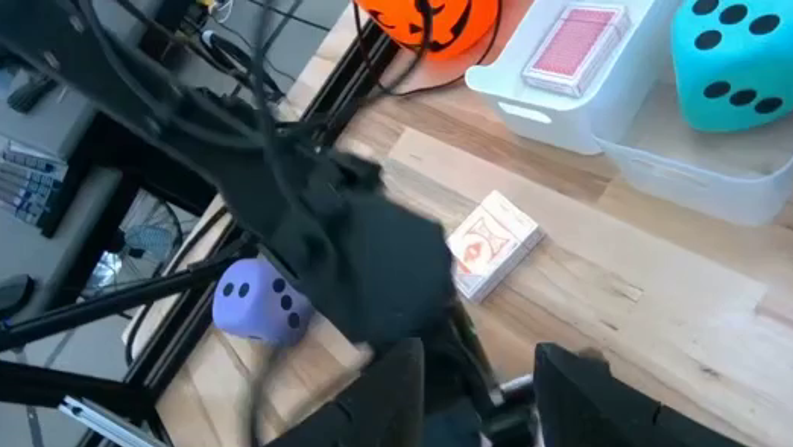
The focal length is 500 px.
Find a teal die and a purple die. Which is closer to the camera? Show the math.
Teal die: at (742, 38), depth ≈ 32.5 cm
Purple die: at (262, 310), depth ≈ 52.3 cm
Compare the depths: 32.5 < 52.3
Answer: teal die
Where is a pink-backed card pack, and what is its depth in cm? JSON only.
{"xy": [582, 38], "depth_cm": 48.1}
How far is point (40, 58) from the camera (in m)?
0.261
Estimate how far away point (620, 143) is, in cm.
43.8
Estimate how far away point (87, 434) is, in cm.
69.3
